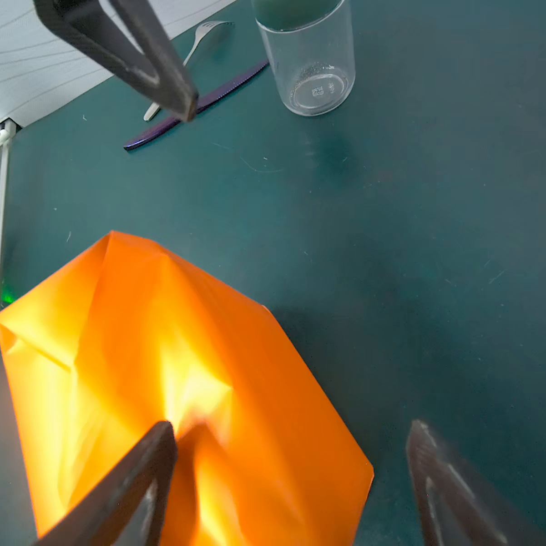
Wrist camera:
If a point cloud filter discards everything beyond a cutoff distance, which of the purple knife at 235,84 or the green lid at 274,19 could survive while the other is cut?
the green lid
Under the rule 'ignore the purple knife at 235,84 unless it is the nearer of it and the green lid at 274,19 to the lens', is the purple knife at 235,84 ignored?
yes
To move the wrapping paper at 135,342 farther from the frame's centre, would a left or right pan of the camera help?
right
